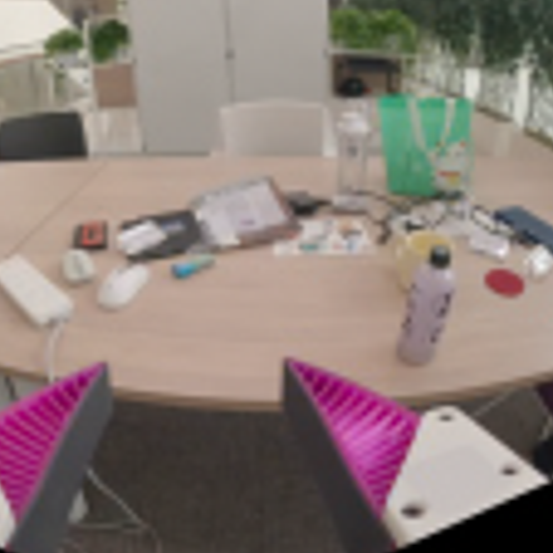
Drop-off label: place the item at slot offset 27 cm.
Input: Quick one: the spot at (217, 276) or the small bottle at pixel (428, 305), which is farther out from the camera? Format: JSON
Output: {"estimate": "spot at (217, 276)"}
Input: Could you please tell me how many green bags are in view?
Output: There is one green bag.
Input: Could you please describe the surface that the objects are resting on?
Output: They are on a light wood-coloured table.
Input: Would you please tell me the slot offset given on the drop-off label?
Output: 27 cm
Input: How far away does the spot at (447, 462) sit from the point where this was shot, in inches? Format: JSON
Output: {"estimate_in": 3.4}
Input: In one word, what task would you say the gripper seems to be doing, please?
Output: Unclear
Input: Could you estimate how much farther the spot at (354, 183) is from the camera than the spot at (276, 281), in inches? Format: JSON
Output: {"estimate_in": 11.5}
